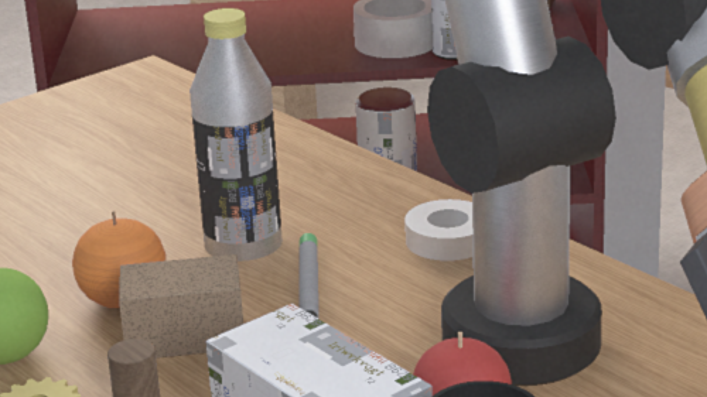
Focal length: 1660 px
Q: What distance is the box seen at <180, 303> from the camera at? Round it.
A: about 1.1 meters
Q: depth of pixel <574, 9>
Round it.
A: about 2.1 meters
Q: What is the distance between the camera and the cylinder seen at <135, 383>? Round it.
A: about 1.1 meters
Q: Which of these two is further from the camera: pixel <283, 132>, pixel <583, 123>?
A: pixel <283, 132>
Q: Camera-to-pixel <453, 58> range? Round it.
A: about 2.0 meters
Q: the depth at pixel <441, 252>? Round it.
A: about 1.3 meters
